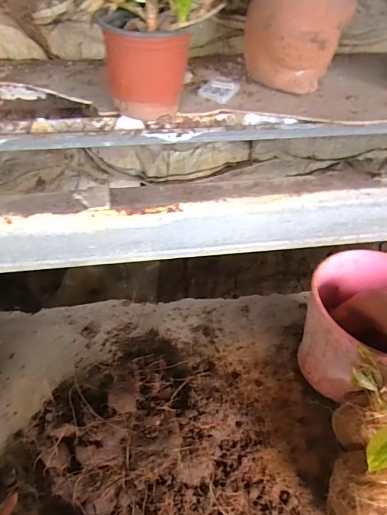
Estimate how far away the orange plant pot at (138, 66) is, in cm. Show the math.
Edge pixels: (125, 11), (125, 115)
True size: about 12.7 cm
Size in the image = 115 - 11 = 104 px
Focal length: about 390 px
Distance from the camera = focal length * true size / size in the image = 390 * 12.7 / 104 = 47.6 cm
